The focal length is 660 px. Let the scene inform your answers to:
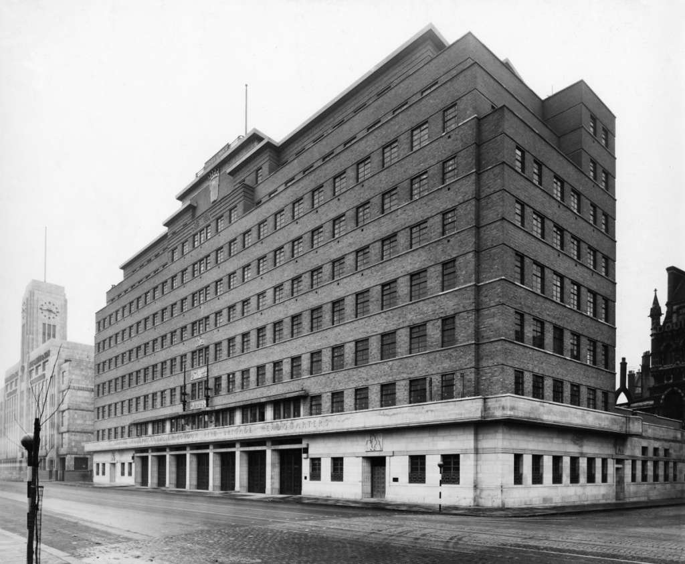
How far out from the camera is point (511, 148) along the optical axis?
38.3 m

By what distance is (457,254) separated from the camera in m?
38.0

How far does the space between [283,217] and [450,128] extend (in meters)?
18.1

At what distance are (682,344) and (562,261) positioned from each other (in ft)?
133

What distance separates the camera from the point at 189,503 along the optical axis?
3791 centimetres

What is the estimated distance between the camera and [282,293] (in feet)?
171

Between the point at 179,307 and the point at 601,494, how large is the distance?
4399 cm

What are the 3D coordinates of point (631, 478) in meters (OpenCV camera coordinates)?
(19.71, 13.43, 45.28)

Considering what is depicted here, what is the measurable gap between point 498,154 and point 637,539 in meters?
23.2

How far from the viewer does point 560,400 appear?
40.3 m

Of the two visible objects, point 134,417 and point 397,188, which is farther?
point 134,417

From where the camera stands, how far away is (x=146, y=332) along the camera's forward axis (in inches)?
2992

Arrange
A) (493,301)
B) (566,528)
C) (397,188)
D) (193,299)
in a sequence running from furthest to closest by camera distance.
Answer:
(193,299)
(397,188)
(493,301)
(566,528)

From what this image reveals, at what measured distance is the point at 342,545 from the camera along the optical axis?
18.3 metres

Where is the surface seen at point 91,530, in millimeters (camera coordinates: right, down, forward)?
(-8554, 8474, 22578)

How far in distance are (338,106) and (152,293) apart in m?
35.6

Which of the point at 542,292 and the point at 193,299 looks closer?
the point at 542,292

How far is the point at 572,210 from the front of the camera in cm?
4356

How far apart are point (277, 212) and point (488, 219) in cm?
2156

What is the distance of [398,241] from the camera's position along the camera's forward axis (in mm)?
41969

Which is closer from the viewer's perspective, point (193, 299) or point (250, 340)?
point (250, 340)

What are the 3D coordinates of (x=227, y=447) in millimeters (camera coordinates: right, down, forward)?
(-9787, 14153, 56562)

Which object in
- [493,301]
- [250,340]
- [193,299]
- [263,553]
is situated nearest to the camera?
[263,553]
